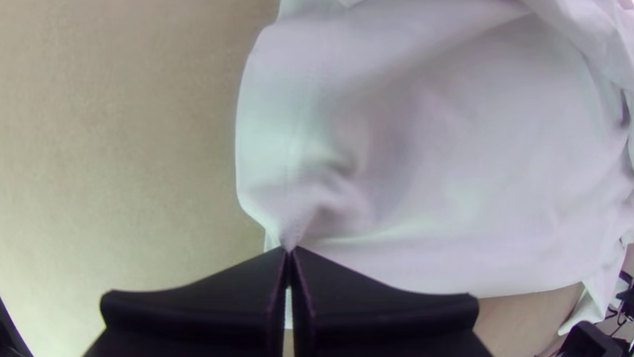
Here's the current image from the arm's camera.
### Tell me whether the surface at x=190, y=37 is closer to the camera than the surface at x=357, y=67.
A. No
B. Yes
B. Yes

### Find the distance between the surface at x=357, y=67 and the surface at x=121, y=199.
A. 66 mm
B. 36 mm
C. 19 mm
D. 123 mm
D. 123 mm

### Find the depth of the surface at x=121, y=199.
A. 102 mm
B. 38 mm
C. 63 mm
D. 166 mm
A. 102 mm

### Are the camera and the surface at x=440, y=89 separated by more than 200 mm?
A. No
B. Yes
A. No

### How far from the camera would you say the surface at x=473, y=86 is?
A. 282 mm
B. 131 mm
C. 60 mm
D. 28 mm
B. 131 mm

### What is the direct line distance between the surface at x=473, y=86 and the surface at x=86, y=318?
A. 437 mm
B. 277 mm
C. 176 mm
B. 277 mm

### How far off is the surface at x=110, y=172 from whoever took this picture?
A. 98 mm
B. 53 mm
A. 98 mm

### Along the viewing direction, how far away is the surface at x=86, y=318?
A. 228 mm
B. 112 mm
B. 112 mm

